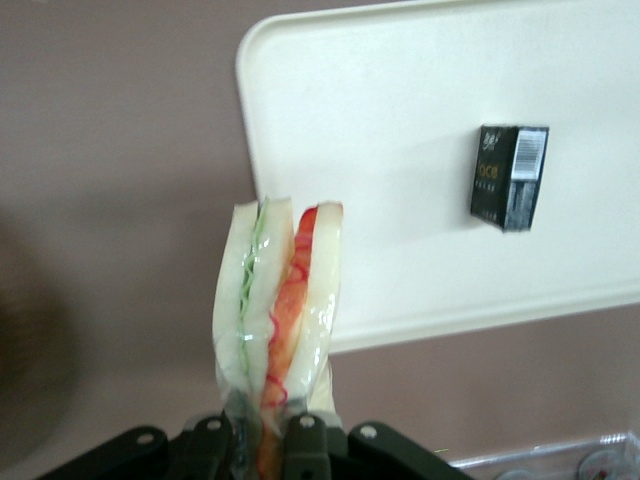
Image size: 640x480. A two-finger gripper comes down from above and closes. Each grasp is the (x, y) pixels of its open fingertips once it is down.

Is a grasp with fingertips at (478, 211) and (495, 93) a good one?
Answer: No

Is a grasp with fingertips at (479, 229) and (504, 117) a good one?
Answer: Yes

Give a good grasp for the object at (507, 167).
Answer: [[486, 230], [530, 119]]

